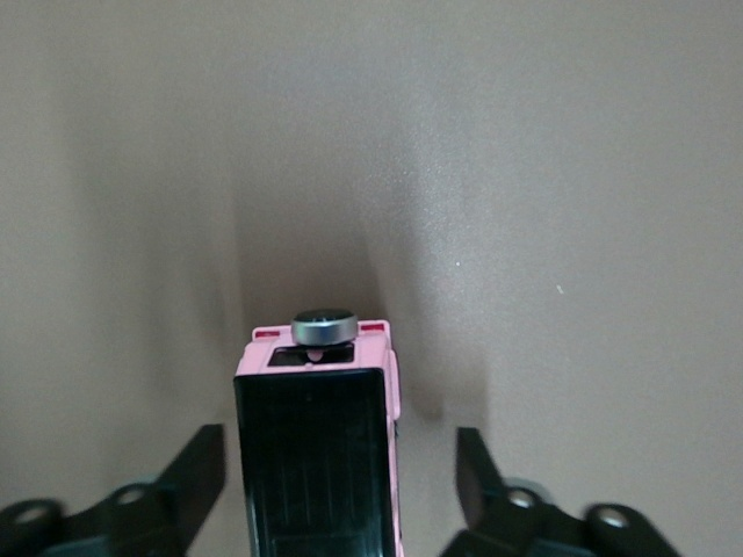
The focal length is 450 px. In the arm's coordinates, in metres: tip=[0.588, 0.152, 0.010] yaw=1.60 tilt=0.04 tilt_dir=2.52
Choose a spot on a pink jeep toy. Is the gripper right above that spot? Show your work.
Pink jeep toy: at (316, 380)
Spot straight below the gripper: (344, 443)
Error right in the picture: about -0.006 m
Error up in the picture: about 0.036 m
Picture right, in the arm's axes = (cos(yaw), sin(yaw)) = (cos(1.60), sin(1.60)) = (-0.029, 1.000)
Picture up, in the arm's axes = (-sin(yaw), cos(yaw)) = (-1.000, -0.029)
Move = error right * picture right + error up * picture up = -0.006 * (-0.029, 1.000) + 0.036 * (-1.000, -0.029) = (-0.036, -0.007) m
New position = tip + move = (0.588, 0.152) + (-0.036, -0.007) = (0.552, 0.145) m
Length of the move = sqrt((-0.036)^2 + (-0.007)^2) = 0.037 m
Lined up (within 0.02 m)? 0.037 >= 0.02, so no
